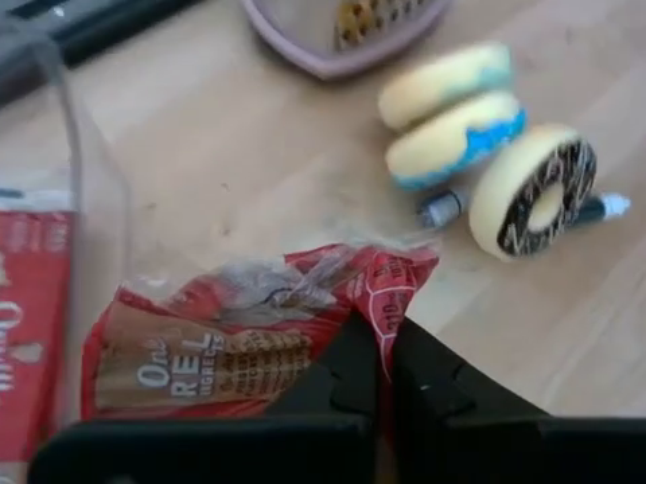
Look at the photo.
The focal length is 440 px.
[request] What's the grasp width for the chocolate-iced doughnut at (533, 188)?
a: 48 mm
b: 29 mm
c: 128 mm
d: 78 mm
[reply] d
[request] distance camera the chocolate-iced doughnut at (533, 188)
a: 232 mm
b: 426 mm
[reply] a
